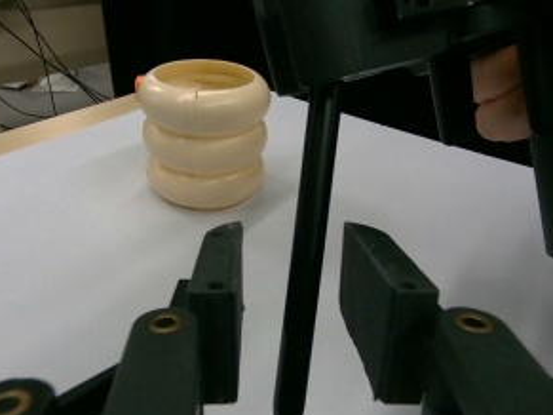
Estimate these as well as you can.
[request] Test: the cream holder at (206,98) width greater than 210 millimetres?
A. Yes
B. No
[reply] B
[request] Need depth of the cream holder at (206,98) from the camera.
A. 287 millimetres
B. 531 millimetres
C. 984 millimetres
[reply] A
